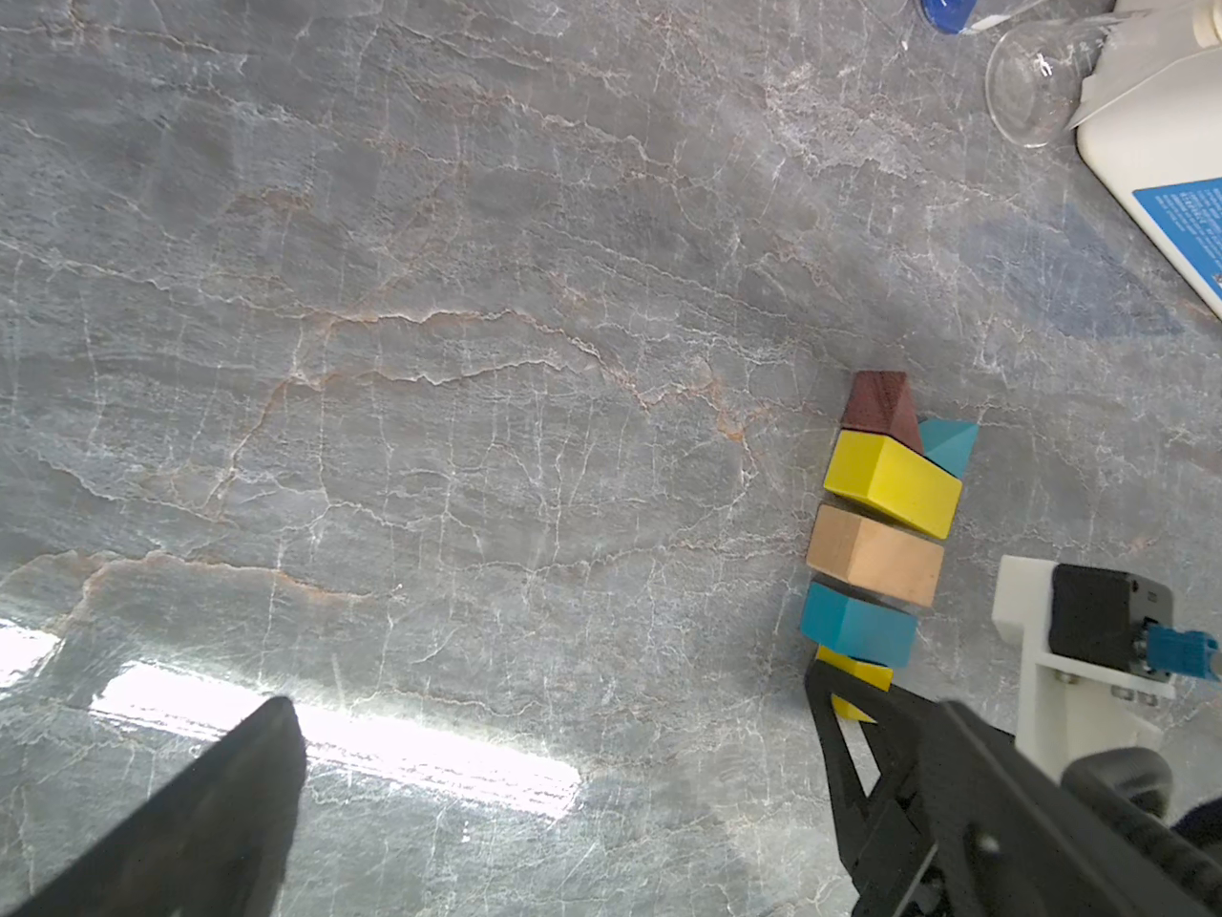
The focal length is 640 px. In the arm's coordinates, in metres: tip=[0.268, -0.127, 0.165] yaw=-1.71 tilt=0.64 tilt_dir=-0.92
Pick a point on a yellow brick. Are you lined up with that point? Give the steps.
Yellow brick: at (877, 476)
Spot straight below the gripper: (405, 512)
Error right in the picture ≈ 0.204 m
Error up in the picture ≈ 0.000 m
Picture right, in the arm's axes = (cos(yaw), sin(yaw)) = (cos(-1.71), sin(-1.71)) = (-0.139, -0.990)
Picture up, in the arm's axes = (-sin(yaw), cos(yaw)) = (0.990, -0.139)
Move = error right × picture right + error up × picture up = 0.204 × (-0.139, -0.990) + 0.000 × (0.990, -0.139) = (-0.028, -0.202) m
Target = tip + move = (0.268, -0.127) + (-0.028, -0.202) = (0.240, -0.329) m
Distance to move = √((-0.028)² + (-0.202)²) = 0.204 m
Lined up (within 0.02 m)? 0.204 ≥ 0.02, so no
